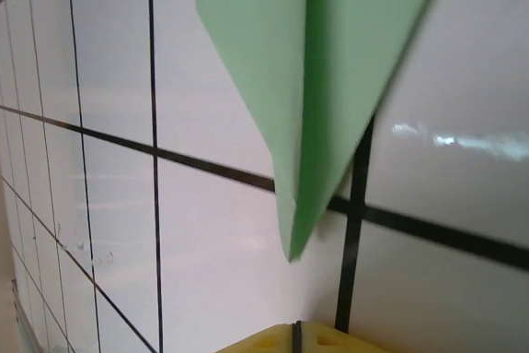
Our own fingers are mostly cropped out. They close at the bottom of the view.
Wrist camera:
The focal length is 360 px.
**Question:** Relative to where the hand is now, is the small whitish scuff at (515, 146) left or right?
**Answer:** right

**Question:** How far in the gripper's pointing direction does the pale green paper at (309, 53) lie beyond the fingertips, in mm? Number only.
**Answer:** 20

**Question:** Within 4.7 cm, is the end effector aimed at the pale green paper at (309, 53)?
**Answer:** no

